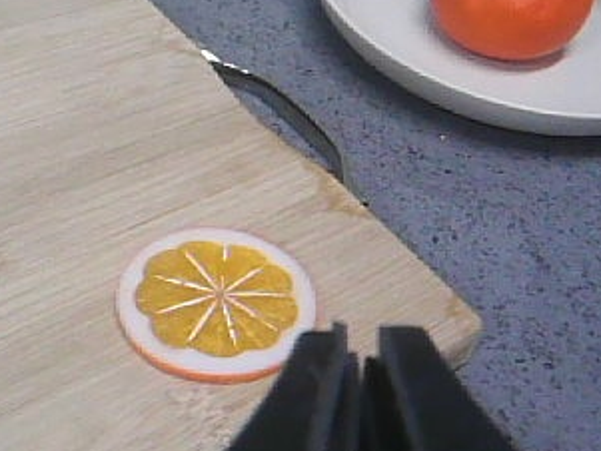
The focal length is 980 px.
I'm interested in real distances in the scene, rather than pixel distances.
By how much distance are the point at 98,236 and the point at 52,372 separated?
2.04 inches

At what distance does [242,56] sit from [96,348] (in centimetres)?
17.2

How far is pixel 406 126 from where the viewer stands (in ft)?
1.310

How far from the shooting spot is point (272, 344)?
0.952 ft

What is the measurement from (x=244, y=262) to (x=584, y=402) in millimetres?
116

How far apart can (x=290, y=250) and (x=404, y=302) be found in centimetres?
4.1

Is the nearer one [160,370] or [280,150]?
[160,370]

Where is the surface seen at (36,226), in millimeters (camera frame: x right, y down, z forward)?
(-82, 0, 313)

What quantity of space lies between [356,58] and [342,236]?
12.8cm

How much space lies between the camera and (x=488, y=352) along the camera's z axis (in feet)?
1.048

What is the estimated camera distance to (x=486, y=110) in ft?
1.243

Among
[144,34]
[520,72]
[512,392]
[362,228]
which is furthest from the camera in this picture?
[520,72]

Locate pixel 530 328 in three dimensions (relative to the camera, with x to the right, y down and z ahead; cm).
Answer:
(7.7, 3.5, 32.8)

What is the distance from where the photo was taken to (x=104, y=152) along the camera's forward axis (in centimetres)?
34.0

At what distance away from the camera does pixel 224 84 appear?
375mm

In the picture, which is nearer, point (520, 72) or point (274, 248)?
point (274, 248)

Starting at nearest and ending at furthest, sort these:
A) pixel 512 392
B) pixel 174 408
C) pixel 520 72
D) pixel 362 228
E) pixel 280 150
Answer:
pixel 174 408, pixel 512 392, pixel 362 228, pixel 280 150, pixel 520 72

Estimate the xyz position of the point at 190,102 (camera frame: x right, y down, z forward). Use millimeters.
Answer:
(-41, -46, 364)

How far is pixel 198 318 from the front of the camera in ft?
0.958

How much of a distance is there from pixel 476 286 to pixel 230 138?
102 millimetres

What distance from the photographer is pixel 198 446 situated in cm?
26.8

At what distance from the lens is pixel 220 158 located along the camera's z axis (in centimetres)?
34.5

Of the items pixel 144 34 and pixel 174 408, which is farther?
pixel 144 34
